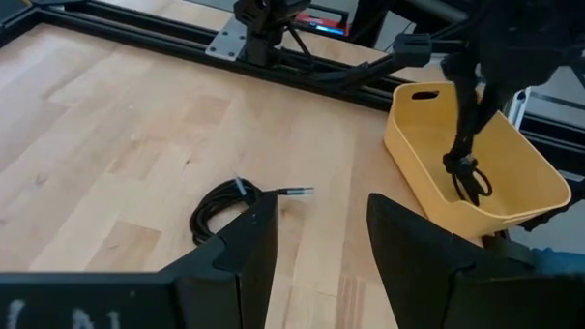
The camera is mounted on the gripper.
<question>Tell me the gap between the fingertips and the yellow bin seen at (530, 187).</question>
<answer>0.379 m.</answer>
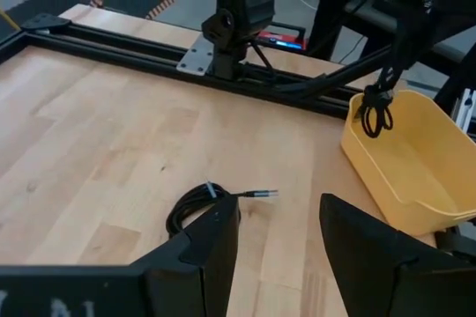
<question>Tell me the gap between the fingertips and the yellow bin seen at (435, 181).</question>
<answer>0.403 m.</answer>
